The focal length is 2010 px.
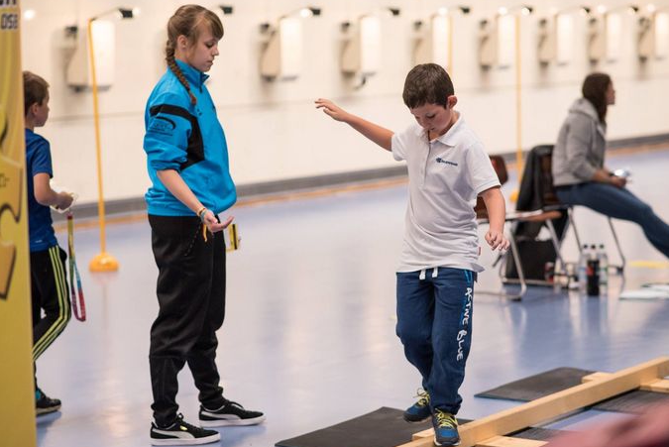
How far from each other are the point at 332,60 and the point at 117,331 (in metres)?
12.5

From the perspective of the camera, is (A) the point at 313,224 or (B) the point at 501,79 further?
(B) the point at 501,79

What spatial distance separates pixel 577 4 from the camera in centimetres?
3029

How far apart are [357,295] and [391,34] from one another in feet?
39.4

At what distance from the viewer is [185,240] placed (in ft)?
26.7

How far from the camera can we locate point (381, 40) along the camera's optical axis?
989 inches

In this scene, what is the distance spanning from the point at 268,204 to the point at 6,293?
1631 centimetres

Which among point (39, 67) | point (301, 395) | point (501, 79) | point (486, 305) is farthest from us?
point (501, 79)

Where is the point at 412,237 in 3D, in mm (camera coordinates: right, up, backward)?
(307, -54, -7888)

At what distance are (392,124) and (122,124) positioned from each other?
5.78 metres

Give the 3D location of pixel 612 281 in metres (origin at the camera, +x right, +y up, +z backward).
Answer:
(1.96, -0.41, -14.18)

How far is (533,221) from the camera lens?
14047 millimetres

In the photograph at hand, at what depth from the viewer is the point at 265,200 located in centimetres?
2264

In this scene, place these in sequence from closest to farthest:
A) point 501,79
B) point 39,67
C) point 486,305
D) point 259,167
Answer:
1. point 486,305
2. point 39,67
3. point 259,167
4. point 501,79

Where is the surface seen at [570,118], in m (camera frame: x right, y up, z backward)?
(1.61, 0.72, -13.72)

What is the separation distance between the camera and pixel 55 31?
1948cm

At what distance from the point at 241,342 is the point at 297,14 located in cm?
1223

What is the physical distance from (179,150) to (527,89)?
21.2 meters

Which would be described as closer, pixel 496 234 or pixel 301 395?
pixel 496 234

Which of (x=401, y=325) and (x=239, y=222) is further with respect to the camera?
(x=239, y=222)

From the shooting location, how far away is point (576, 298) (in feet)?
43.3

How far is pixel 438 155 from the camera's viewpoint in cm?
783

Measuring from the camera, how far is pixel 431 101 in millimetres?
7612
